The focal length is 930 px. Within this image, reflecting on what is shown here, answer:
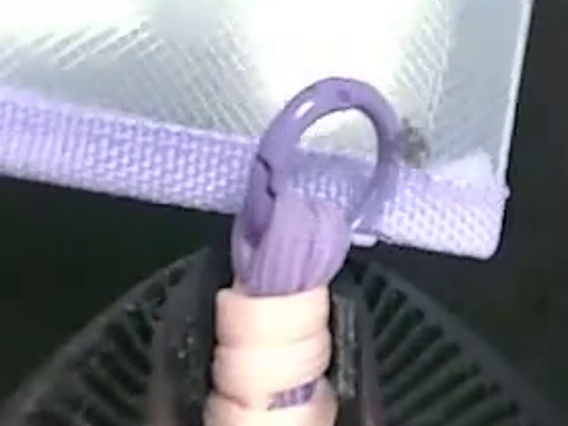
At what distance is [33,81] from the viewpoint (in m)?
0.16

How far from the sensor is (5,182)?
175mm

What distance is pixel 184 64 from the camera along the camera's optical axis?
16.3 cm

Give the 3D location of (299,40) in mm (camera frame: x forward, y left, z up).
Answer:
(166, -3, 31)

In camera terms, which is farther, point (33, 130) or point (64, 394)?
point (33, 130)

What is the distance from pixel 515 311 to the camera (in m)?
0.20

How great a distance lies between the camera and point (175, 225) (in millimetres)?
183

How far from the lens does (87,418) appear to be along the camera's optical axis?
102 mm

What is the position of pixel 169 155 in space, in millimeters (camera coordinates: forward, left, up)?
(152, 18, 9)

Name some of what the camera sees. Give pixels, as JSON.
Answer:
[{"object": "purple-and-pink zip-pull cord", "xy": [264, 396]}]

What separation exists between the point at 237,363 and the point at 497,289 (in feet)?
0.31

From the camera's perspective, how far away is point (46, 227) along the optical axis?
0.18m

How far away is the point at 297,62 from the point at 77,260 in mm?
57

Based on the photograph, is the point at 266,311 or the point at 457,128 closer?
the point at 266,311

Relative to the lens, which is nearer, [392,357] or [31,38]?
[392,357]

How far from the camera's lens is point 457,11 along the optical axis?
17.7 centimetres

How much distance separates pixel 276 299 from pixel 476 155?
0.08 metres

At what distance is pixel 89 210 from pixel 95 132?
0.105 ft
